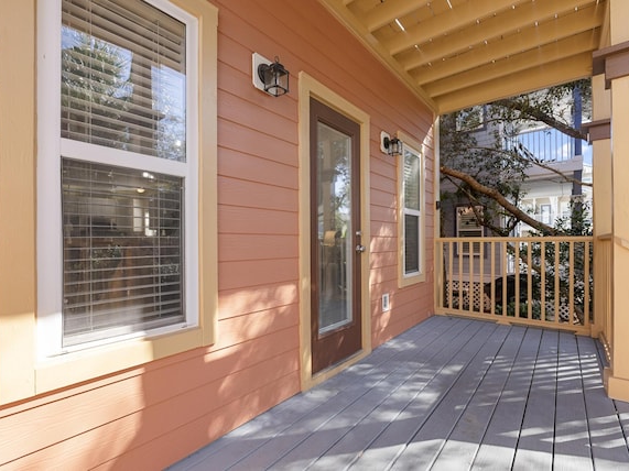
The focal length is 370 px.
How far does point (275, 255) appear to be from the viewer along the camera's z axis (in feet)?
7.25

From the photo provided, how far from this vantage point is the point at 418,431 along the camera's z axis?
1882 millimetres

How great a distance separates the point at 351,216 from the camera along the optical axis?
3.00 meters

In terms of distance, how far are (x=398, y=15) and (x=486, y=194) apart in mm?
4526

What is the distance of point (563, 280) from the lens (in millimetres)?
5607

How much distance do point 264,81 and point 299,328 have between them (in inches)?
60.3

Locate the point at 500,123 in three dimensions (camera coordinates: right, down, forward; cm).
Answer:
(378, -227, 747)

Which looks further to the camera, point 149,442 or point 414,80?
point 414,80

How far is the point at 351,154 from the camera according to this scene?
305 centimetres

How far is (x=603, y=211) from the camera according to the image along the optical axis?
3.59 metres

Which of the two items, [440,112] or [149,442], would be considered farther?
[440,112]

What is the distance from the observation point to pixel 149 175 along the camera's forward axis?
1574mm

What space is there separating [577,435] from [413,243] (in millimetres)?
2596

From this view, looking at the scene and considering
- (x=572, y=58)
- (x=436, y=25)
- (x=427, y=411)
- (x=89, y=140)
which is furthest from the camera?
(x=572, y=58)

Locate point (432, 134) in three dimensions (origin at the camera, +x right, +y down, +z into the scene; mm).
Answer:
(1547, -1323, 4818)

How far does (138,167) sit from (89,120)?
9.4 inches

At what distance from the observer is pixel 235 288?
1.92 metres

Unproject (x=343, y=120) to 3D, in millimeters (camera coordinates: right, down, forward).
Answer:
(227, -914, 2907)

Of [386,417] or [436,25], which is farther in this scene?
[436,25]

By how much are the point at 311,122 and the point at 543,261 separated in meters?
3.11

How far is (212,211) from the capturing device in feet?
5.84

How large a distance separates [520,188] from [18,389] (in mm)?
8008

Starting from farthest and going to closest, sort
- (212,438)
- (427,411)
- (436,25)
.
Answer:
(436,25) > (427,411) > (212,438)
